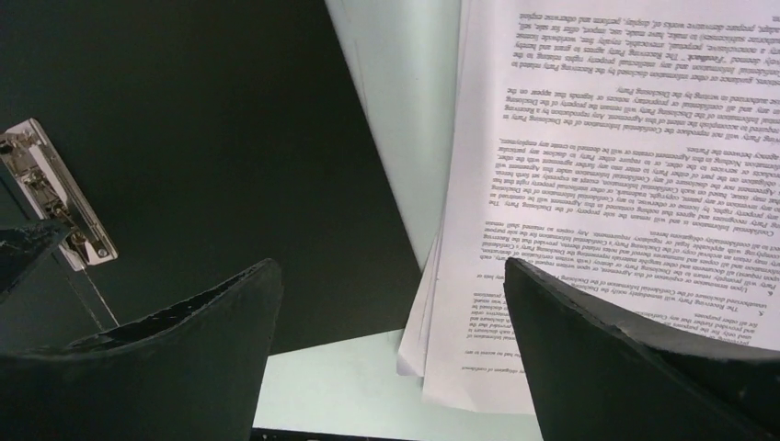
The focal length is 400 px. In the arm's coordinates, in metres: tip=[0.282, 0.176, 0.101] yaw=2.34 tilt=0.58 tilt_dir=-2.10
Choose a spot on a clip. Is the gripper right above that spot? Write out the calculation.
Clip: pixel (56, 193)
Where the gripper would land: (418, 203)
Error right in the picture: about -0.244 m
Error up in the picture: about -0.003 m
Picture right, in the arm's axes = (cos(yaw), sin(yaw)) = (cos(2.34), sin(2.34)) = (-0.696, 0.718)
Picture up, in the arm's axes = (-sin(yaw), cos(yaw)) = (-0.718, -0.696)
Move = error right * picture right + error up * picture up = -0.244 * (-0.696, 0.718) + (-0.003) * (-0.718, -0.696) = (0.172, -0.173) m
New position = tip + move = (0.282, 0.176) + (0.172, -0.173) = (0.454, 0.003) m
Distance to move = sqrt(0.172^2 + (-0.173)^2) = 0.244 m
Lined up (within 0.02 m)? 0.244 >= 0.02, so no
